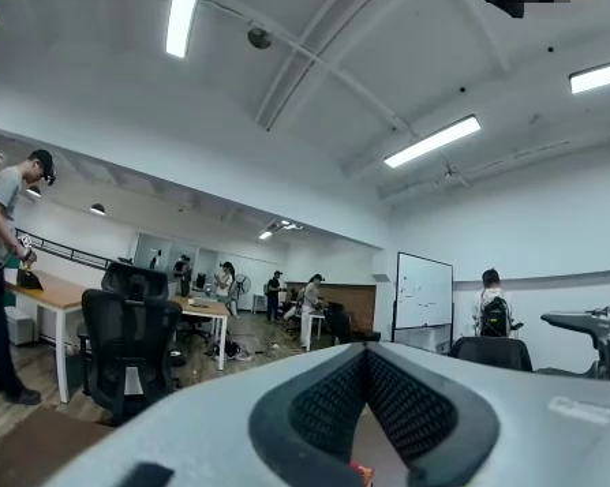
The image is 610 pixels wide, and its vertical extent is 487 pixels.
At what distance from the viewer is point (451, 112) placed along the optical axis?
69.48 inches

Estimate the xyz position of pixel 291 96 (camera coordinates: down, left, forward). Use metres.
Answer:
(-1.808, 0.248, 2.287)

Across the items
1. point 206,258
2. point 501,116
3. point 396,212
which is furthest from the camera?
point 206,258

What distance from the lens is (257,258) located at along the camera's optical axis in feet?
19.40

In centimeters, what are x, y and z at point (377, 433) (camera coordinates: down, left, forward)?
(55.5, -17.4, 44.4)

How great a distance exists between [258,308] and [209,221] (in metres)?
2.85

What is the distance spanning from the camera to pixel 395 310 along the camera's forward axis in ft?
6.73

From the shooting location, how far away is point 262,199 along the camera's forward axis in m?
2.89

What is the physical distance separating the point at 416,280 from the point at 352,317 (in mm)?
2601

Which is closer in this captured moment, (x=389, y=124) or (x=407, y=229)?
(x=389, y=124)

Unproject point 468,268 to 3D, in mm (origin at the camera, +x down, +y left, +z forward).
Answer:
(368, -2346, 2367)

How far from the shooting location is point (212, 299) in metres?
3.96

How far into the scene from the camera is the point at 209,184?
2.58 m

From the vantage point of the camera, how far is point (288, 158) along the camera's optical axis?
3121 millimetres

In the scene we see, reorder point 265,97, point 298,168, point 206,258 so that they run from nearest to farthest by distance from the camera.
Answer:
point 265,97 → point 298,168 → point 206,258

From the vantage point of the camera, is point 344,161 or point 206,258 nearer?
point 344,161

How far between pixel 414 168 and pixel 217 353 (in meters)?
4.27

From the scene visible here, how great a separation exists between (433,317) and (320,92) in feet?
10.66

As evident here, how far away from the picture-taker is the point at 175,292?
321.7cm

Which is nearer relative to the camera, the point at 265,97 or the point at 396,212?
the point at 265,97

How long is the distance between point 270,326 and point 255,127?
15.404 feet

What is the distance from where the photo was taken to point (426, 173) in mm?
2934

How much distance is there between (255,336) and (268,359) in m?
1.38
